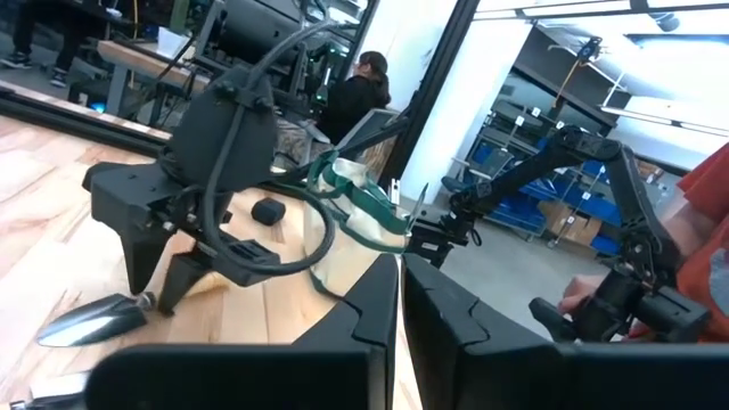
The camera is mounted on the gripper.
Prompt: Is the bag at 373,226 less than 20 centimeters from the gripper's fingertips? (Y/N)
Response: N

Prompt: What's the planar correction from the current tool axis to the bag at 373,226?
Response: left by 0.4 centimeters / down by 10.8 centimeters

